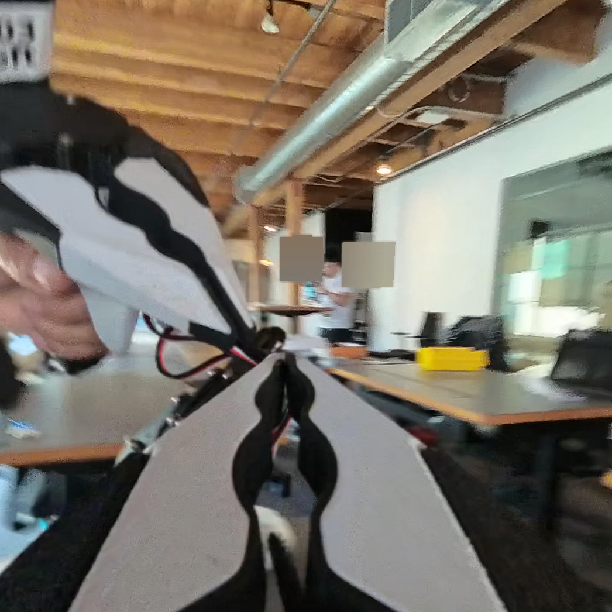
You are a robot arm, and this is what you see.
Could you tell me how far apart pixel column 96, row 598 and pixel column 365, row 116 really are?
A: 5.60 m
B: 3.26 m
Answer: A: 5.60 m
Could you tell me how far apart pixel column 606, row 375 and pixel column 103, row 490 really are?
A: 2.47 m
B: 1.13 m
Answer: A: 2.47 m
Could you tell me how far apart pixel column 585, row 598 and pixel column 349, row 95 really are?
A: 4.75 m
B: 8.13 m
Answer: A: 4.75 m
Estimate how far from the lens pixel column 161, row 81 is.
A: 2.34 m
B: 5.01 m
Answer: B: 5.01 m
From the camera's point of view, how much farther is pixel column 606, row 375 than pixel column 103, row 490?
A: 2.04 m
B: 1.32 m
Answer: A: 2.04 m
